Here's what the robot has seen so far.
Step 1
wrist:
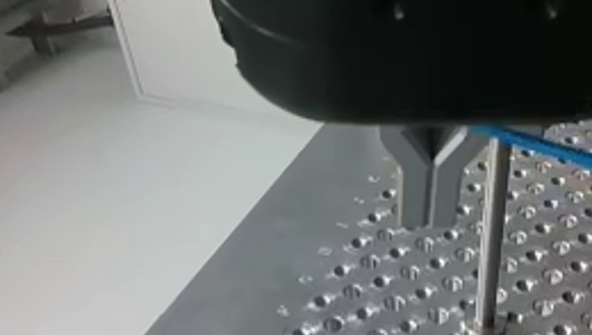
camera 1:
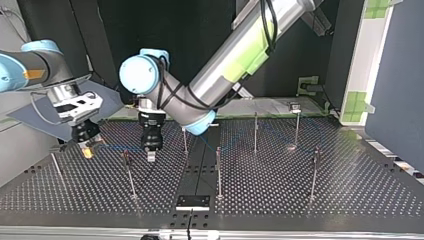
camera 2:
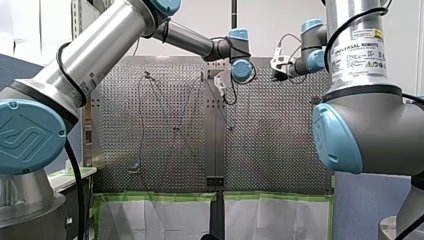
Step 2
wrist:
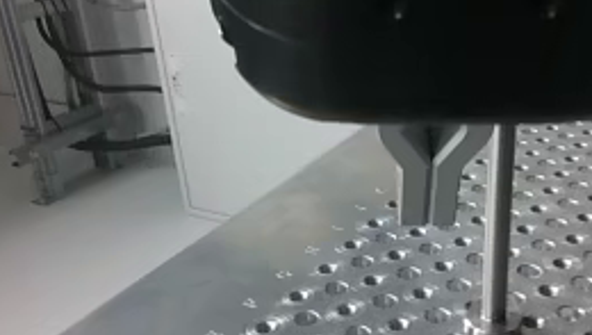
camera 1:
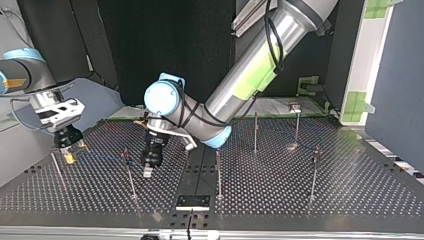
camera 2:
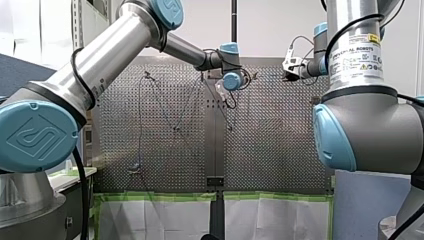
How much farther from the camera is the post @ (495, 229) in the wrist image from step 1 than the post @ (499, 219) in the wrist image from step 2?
0.04 m
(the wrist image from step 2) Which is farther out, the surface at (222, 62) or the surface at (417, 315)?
The surface at (222, 62)
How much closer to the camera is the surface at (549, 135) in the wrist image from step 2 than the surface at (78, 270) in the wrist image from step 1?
1.02 m
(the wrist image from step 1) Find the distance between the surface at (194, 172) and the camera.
1.59 m
